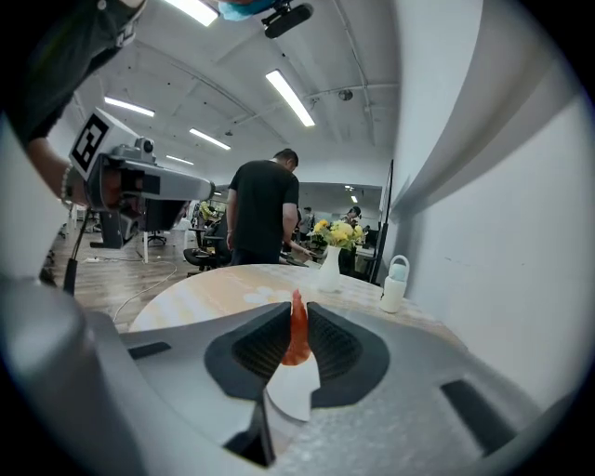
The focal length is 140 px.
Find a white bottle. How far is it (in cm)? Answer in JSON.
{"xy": [395, 284], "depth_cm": 45.0}
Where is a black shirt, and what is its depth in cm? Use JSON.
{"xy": [262, 209], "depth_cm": 86.4}
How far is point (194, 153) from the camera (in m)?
5.301
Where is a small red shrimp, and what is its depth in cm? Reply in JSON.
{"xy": [297, 334], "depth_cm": 9.6}
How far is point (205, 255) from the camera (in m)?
1.503
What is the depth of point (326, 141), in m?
3.267
